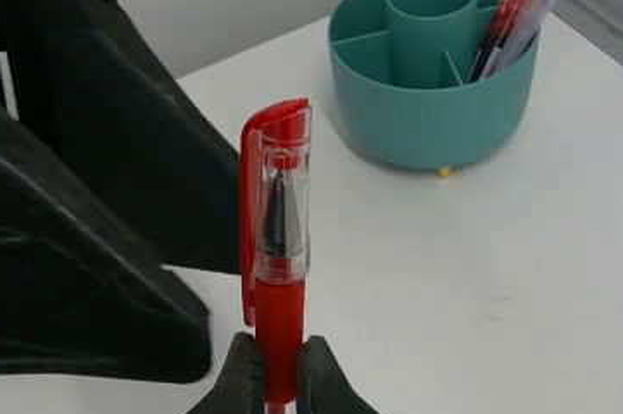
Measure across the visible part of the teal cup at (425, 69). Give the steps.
Actual size ~ 13.5 cm
Edge pixels: (332, 69), (532, 69)
Size in pixels = 532 - 332 = 200 px
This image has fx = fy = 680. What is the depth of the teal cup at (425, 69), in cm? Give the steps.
Depth = focal length * actual size / size in pixels = 680 * 13.5 / 200 = 45.9 cm
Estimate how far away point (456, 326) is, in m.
0.436
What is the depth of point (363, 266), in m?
0.475
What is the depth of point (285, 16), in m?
0.729
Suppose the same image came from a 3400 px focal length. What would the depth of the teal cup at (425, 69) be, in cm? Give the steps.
Depth = focal length * actual size / size in pixels = 3400 * 13.5 / 200 = 229.5 cm
